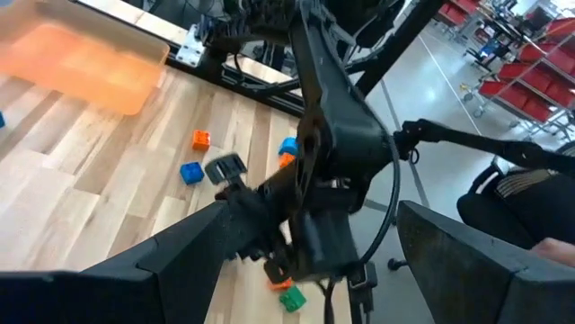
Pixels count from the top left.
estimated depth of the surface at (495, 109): 4.238 m
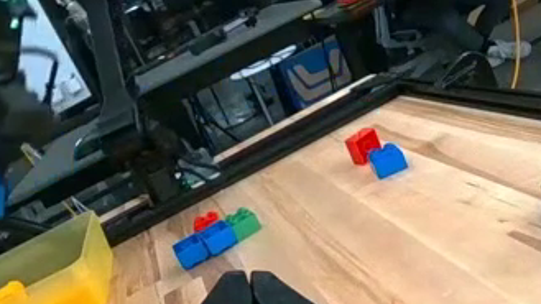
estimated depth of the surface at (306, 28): 1.154 m
